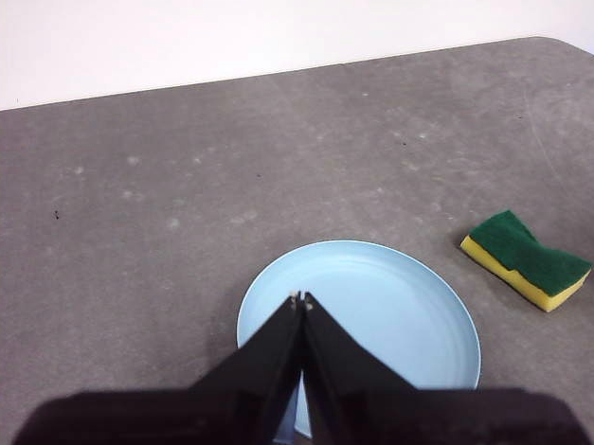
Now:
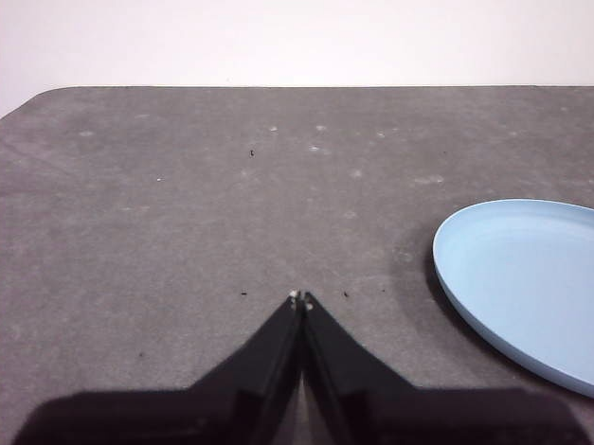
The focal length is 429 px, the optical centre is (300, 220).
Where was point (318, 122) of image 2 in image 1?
[130, 152]
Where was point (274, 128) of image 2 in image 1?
[80, 169]
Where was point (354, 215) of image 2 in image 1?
[172, 283]
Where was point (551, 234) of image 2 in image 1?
[341, 270]
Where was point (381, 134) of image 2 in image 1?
[197, 160]
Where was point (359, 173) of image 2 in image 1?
[176, 223]
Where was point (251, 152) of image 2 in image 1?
[56, 214]
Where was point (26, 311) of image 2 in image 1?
out of view
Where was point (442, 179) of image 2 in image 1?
[256, 214]
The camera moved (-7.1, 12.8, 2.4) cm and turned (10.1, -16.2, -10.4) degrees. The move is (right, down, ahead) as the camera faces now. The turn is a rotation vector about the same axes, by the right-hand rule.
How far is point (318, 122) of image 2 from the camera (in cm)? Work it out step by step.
In image 1: (130, 152)
Lens distortion: small
Corrected for the turn = (130, 152) rotated by (-10.1, 16.2, 10.4) degrees = (268, 213)
Shift in y = 213 - 122 = 91 px
Pixels from centre = 213 - 220 = -7 px
Depth = (focal length * move down - pixels from centre * move ahead) / shift = (429 * 12.8 - (-7) * 2.4) / 91 = (5491.2 - (-16.8)) / 91 = 5508 / 91 = 60.5 cm
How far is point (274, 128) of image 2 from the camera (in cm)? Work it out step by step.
In image 1: (80, 169)
Lens distortion: small
Corrected for the turn = (80, 169) rotated by (-10.1, 16.2, 10.4) degrees = (223, 222)
Shift in y = 222 - 128 = 94 px
Pixels from centre = 222 - 220 = 2 px
Depth = (focal length * move down - pixels from centre * move ahead) / shift = (429 * 12.8 - 2 * 2.4) / 94 = (5491.2 - 4.8) / 94 = 5486.4 / 94 = 58.4 cm
